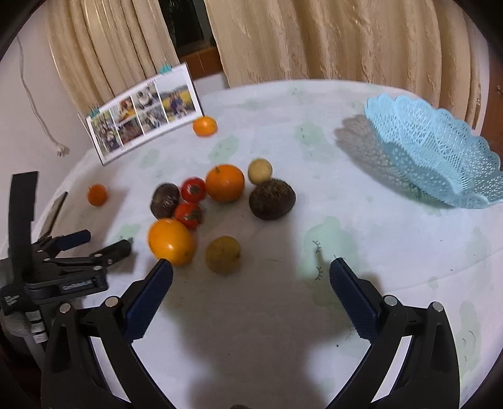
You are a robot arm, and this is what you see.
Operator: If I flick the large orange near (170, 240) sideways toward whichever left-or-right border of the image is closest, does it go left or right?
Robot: Left
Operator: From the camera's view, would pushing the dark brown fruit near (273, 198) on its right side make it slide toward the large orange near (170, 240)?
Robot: Yes
